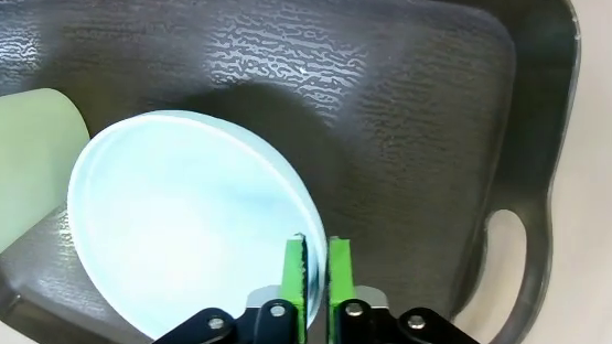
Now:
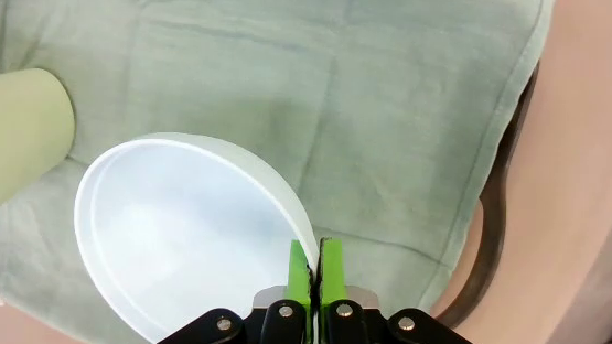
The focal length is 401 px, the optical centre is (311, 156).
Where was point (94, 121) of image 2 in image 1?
hidden
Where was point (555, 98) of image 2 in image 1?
[604, 85]
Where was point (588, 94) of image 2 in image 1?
out of view
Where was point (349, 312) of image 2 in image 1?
on the gripper
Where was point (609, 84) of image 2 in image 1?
out of view
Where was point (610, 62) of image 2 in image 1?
out of view
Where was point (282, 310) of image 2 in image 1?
on the gripper
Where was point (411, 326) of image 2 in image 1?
on the gripper
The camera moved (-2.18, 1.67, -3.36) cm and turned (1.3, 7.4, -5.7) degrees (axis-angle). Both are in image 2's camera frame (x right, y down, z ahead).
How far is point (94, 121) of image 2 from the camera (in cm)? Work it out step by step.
Same point in image 1: hidden, so can't triangulate
Depth by eye ≈ 22.1 cm
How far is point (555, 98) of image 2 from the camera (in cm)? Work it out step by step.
Same point in image 1: (604, 85)
Lens distortion: too large to triangulate
Depth by eye ≈ 20.1 cm
